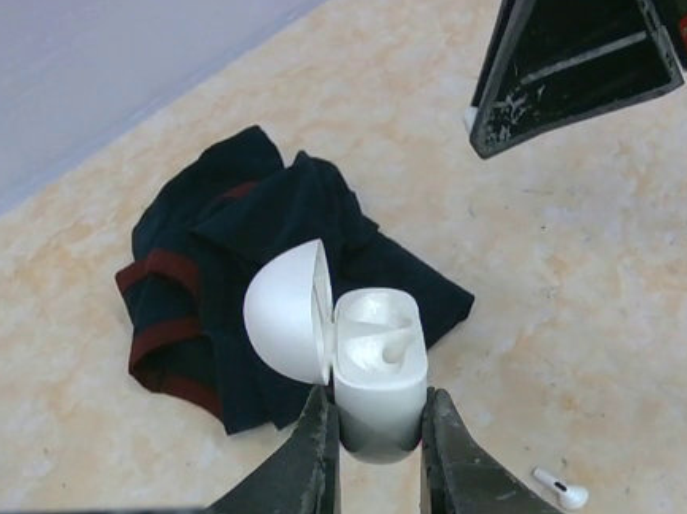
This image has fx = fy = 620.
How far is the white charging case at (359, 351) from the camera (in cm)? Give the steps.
Actual span: about 4.7 cm
Opposite edges: (273, 260), (420, 416)
Span in pixels = sqrt((420 - 273)^2 + (416 - 260)^2) = 214 px
Depth = focal length * actual span / span in pixels = 620 * 4.7 / 214 = 13.6 cm
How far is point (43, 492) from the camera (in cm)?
39.6
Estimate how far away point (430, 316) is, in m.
0.41
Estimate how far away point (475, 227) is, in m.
0.48
